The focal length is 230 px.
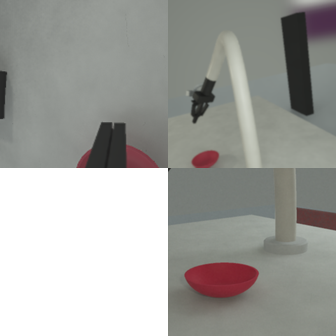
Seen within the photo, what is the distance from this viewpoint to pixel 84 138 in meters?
0.270

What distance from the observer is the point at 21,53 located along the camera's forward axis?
12.83 inches

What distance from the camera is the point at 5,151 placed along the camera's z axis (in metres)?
0.338

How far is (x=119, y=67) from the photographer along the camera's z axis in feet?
0.824

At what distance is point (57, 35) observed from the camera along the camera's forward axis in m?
0.296
